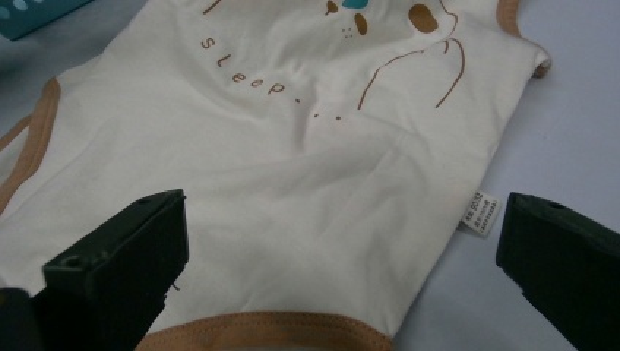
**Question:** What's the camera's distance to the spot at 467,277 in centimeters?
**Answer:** 12.1

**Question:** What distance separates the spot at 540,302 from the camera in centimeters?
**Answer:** 7.4

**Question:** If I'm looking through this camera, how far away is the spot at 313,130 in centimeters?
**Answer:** 17.3

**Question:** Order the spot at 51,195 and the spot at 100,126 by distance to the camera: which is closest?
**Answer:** spot at 51,195

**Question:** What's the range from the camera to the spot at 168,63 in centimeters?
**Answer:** 22.6

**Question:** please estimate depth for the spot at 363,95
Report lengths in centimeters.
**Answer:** 18.4

